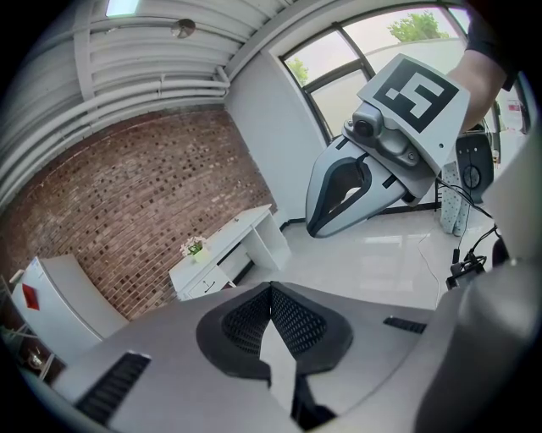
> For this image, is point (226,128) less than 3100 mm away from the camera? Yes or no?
Yes.
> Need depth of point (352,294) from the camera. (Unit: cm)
85.7 cm.
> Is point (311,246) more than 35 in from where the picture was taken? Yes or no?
Yes.
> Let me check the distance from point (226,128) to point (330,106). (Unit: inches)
66.4 in.
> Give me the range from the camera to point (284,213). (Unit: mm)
2514 mm.
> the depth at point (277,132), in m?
1.743 m.
